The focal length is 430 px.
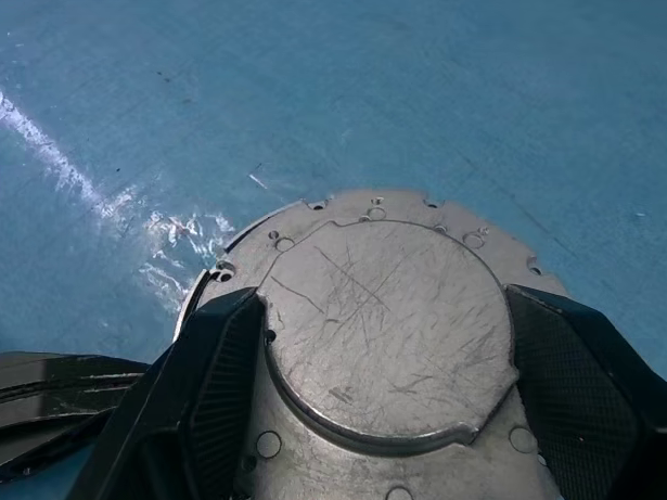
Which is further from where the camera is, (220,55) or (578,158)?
(220,55)

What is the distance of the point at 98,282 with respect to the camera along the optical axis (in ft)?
0.538

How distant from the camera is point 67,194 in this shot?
7.25 inches

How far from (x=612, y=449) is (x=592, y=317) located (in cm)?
2.3

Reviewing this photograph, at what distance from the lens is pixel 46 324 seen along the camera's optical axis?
15.7 cm

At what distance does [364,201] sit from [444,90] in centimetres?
11.0

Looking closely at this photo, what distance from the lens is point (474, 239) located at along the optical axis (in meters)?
0.111

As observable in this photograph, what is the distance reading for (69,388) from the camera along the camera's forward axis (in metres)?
0.110

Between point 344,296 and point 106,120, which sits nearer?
point 344,296

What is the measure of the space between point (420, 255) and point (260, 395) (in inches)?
1.91

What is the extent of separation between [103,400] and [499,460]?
0.096 metres

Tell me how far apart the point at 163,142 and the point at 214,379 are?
0.155m

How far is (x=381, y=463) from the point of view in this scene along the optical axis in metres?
0.080

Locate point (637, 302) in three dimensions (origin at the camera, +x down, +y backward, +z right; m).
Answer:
(0.018, -0.150, 0.107)

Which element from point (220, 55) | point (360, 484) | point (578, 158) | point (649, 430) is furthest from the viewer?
point (220, 55)

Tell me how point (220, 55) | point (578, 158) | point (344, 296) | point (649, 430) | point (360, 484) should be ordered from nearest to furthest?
1. point (649, 430)
2. point (360, 484)
3. point (344, 296)
4. point (578, 158)
5. point (220, 55)

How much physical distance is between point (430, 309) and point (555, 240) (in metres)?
0.093

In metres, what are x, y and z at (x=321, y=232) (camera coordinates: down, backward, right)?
(-0.004, -0.110, -0.003)

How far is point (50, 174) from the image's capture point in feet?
0.624

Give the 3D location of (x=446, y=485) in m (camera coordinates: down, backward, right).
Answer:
(0.043, -0.078, 0.021)

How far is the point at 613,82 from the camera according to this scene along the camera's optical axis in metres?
0.198

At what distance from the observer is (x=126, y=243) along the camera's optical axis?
17.1cm

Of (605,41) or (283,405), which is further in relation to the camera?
(605,41)
